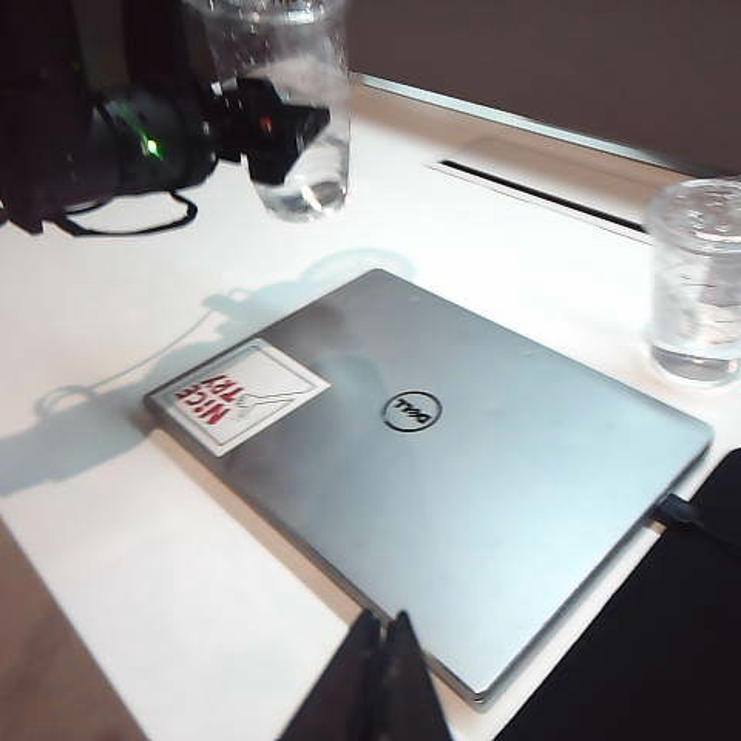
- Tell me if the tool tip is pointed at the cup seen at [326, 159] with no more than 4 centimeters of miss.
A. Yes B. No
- B. No
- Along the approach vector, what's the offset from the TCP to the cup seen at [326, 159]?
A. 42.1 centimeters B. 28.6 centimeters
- A. 42.1 centimeters
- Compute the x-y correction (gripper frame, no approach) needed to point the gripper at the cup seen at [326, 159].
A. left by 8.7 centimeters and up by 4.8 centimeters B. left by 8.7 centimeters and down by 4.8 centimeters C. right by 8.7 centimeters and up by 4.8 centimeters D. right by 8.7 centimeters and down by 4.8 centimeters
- B. left by 8.7 centimeters and down by 4.8 centimeters
